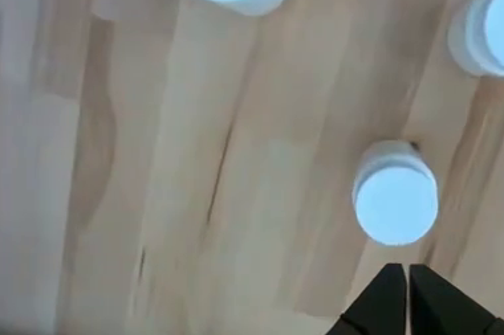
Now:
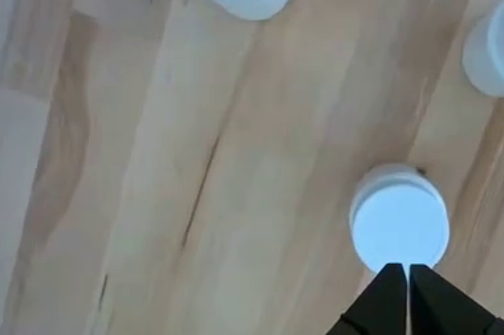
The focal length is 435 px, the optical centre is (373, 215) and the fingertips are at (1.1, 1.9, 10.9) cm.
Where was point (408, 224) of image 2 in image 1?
[402, 201]
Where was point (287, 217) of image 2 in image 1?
[298, 190]
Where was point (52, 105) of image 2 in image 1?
[81, 104]
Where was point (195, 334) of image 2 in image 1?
[225, 296]
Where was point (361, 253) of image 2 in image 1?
[363, 225]
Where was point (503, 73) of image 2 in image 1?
[479, 61]
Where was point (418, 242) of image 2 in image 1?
[412, 215]
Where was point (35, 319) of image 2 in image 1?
[85, 292]
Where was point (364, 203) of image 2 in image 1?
[364, 182]
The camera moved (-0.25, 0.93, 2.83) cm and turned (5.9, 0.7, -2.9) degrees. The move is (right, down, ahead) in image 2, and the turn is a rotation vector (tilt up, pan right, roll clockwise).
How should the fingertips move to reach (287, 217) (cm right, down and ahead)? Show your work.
Same point in image 1: (298, 190)
Lens distortion: small, but the parallax is too slight for a reliable depth
Depth ≈ 22.4 cm
Right of the camera = (x − centre x) × depth / focal length = (287 − 373) × 22.4 / 435 = -4.4 cm
Down from the camera = (y − centre y) × depth / focal length = (217 − 215) × 22.4 / 435 = 0.1 cm
From the fingertips = (right, down, depth) − fingertips = (-4.4, 0.1, 22.4) − (1.1, 1.9, 10.9) = (-5.5, -1.8, 11.5) cm
Would closing now pinch that exact spot? no
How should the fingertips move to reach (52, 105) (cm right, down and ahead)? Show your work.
Same point in image 1: (81, 104)
Lens distortion: small
With the camera's turn undone = (81, 104) rotated by (-5.9, -0.7, 2.9) degrees = (85, 136)
Shift in x = 85 − 52 = 33 px
Pixels from centre = 85 − 373 = -288 px
Depth = (focal length × move right − pixels from centre × move ahead) / shift = (435 × (-0.25) − (-288) × 2.83) / 33 = (-108.75 − (-815.04)) / 33 = 706.29 / 33 = 21.4 cm
Right of the camera ≈ -16.0 cm
Down from the camera ≈ -5.5 cm
From the fingertips = (right, down, depth) − fingertips = (-16.0, -5.5, 21.4) − (1.1, 1.9, 10.9) = (-17.1, -7.4, 10.5) cm
Would closing now pinch that exact spot? no
